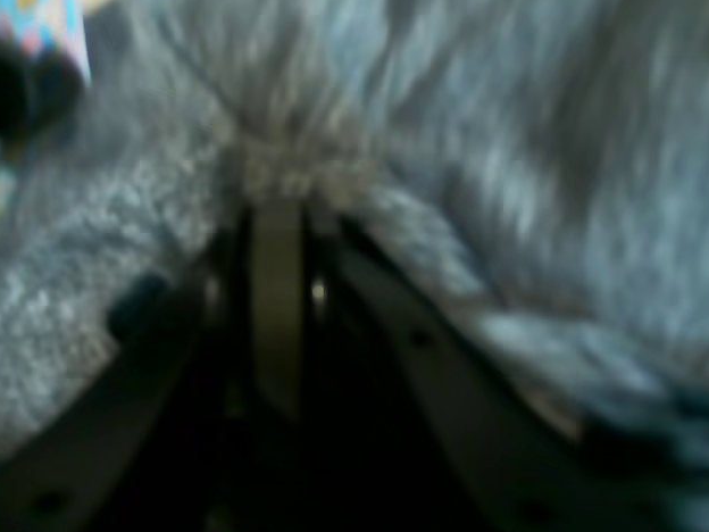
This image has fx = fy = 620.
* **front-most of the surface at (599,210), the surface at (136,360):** the surface at (136,360)
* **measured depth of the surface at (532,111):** 125 mm
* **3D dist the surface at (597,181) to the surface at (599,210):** 6 mm
